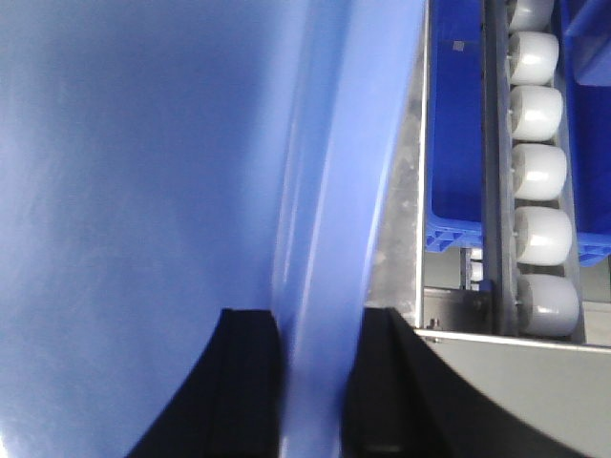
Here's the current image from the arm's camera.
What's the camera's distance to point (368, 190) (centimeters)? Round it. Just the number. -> 9
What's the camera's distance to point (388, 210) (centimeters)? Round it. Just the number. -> 24
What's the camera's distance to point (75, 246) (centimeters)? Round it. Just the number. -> 20
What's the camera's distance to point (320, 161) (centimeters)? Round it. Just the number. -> 9
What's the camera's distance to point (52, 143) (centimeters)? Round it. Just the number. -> 21
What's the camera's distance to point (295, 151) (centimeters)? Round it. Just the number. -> 20
